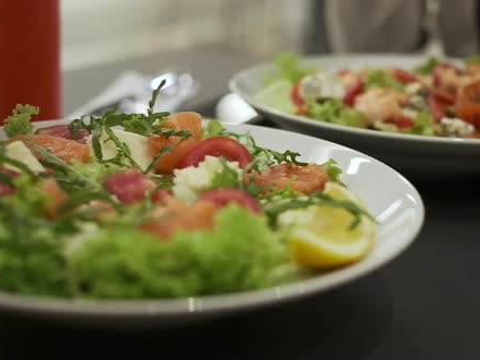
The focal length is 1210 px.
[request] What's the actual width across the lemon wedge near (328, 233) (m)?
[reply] around 0.046 m
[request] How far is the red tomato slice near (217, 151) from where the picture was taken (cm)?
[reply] around 74.9 cm
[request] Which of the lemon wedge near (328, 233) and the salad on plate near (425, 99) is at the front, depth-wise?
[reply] the lemon wedge
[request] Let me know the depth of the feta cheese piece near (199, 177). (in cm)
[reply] around 68.7 cm
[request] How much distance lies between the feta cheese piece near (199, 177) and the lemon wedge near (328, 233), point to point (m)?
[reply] around 0.091 m
